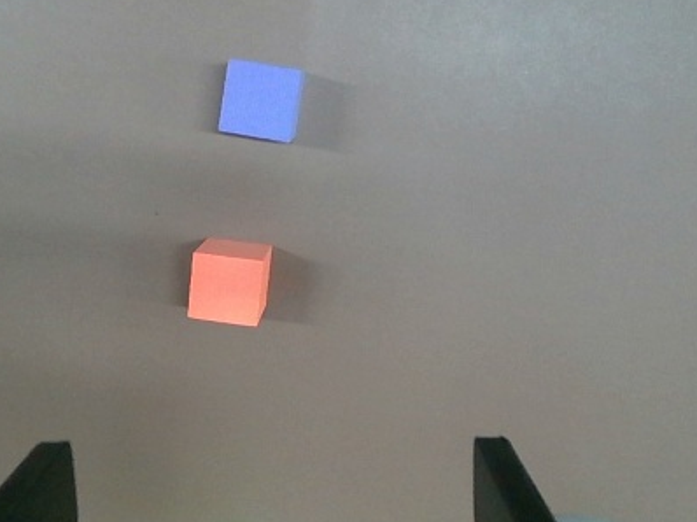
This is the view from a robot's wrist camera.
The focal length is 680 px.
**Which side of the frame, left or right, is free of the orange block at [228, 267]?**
Right

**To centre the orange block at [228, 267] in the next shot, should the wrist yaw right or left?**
Left

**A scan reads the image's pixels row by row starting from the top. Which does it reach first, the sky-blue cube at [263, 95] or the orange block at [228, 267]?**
The sky-blue cube

